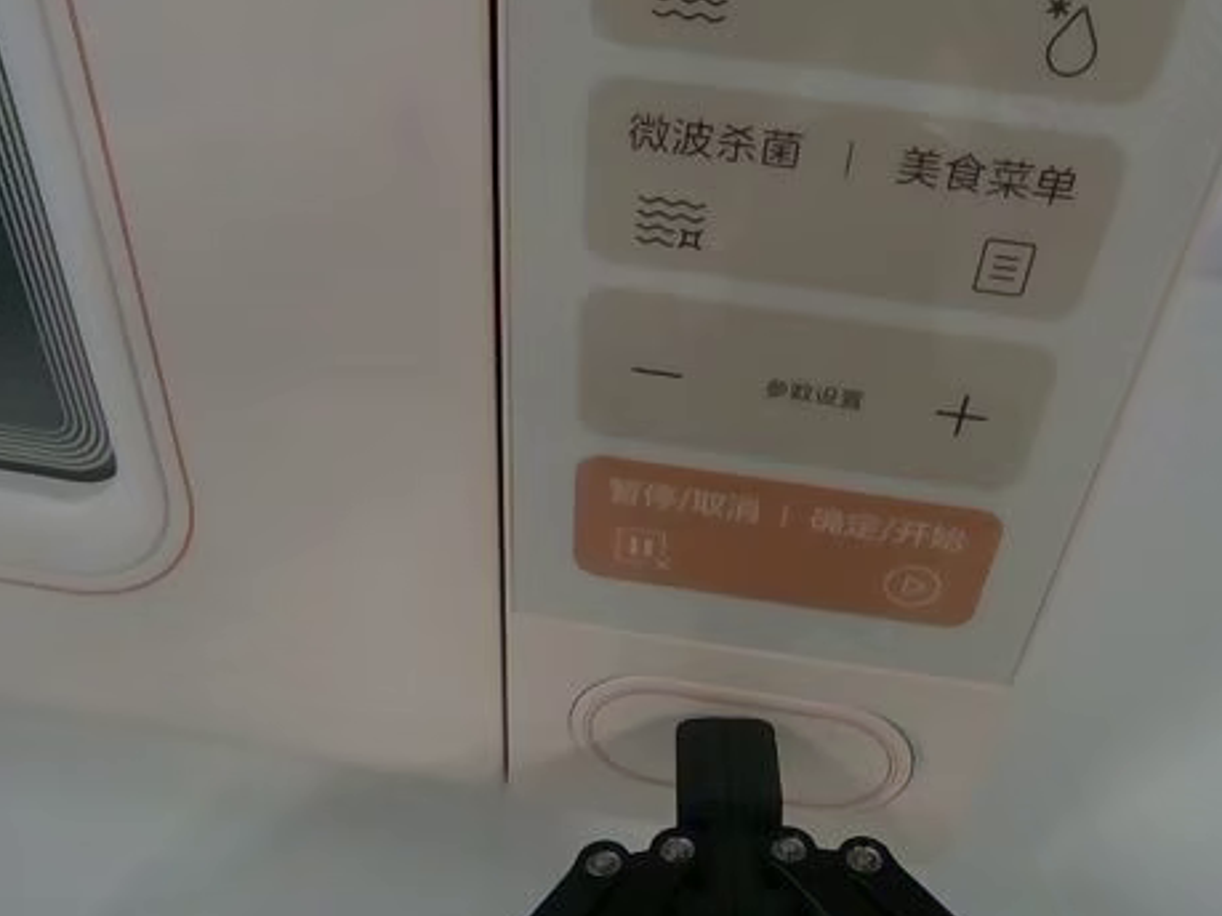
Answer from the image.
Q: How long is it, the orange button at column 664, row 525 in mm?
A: Approximately 59 millimeters
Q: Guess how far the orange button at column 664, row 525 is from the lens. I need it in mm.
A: Approximately 149 millimeters
